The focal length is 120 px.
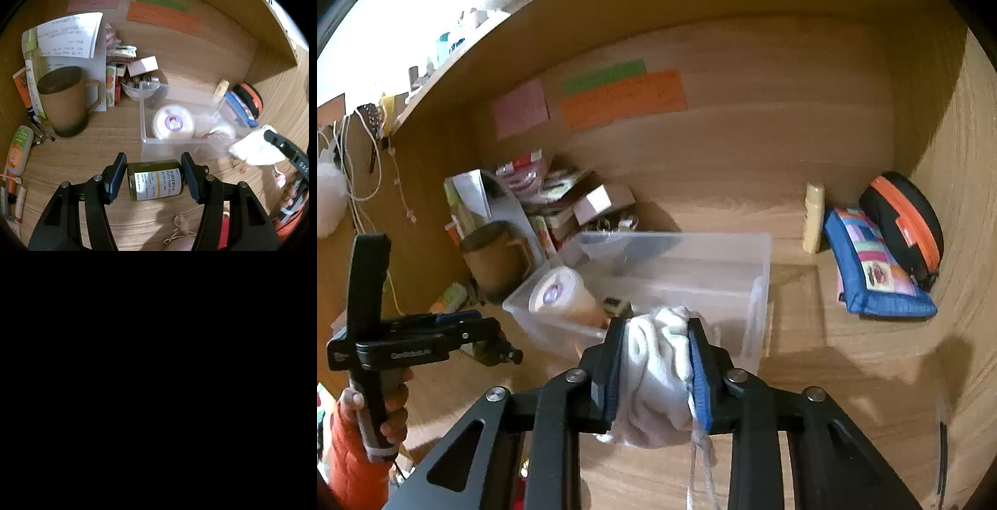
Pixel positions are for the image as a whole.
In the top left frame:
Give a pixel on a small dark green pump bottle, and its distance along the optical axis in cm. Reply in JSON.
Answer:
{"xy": [155, 180], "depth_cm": 8.8}

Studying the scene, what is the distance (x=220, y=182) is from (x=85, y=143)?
0.714 feet

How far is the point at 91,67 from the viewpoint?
0.18m

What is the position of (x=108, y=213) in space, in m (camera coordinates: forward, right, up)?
(0.124, -0.064, -0.125)

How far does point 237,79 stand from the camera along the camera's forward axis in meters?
0.40

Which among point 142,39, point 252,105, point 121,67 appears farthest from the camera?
point 252,105

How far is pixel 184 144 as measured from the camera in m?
0.16

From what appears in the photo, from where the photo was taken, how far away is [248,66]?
35.4 cm

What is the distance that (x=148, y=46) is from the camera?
0.28m

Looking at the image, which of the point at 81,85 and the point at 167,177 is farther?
the point at 81,85

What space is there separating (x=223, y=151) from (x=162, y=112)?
153mm

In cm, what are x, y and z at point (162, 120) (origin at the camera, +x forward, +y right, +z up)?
(18.2, 1.3, 0.6)

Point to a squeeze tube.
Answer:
[18,151]

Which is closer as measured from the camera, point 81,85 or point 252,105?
point 81,85

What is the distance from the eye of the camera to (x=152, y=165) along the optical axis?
0.322ft

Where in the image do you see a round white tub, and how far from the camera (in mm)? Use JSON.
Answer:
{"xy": [174, 122], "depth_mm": 182}

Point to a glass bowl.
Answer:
(137,90)

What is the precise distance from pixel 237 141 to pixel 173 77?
0.28 m

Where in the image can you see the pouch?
(255, 152)

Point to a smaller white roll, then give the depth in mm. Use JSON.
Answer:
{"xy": [222, 132], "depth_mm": 219}

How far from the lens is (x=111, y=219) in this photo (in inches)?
4.71

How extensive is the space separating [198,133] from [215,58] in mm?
284

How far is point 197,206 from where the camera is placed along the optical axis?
0.15m
